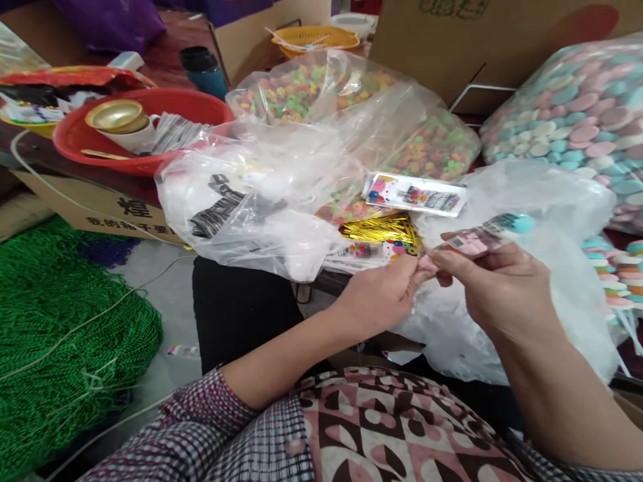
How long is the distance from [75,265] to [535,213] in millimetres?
1498

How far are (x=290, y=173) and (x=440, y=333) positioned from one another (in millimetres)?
369

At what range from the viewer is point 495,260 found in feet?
0.627

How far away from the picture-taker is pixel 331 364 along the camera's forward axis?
15.21 inches

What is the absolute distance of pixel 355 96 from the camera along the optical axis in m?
0.456

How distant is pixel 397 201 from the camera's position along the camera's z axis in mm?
341

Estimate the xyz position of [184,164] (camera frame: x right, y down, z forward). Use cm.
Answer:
(-16.8, -12.4, 25.3)

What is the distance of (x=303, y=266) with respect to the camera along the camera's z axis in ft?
0.940

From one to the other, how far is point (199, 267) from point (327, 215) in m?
0.214

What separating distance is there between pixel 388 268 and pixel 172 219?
0.299m

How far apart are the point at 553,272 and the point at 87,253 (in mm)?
1481

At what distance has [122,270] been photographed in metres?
0.960

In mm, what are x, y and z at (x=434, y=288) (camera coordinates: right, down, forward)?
(146, 81, 274)

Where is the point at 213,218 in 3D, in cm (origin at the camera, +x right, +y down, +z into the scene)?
(-15.2, -4.1, 29.2)

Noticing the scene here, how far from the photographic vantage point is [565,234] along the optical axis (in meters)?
0.242

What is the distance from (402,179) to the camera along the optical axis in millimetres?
326

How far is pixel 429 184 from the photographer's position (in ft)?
1.075
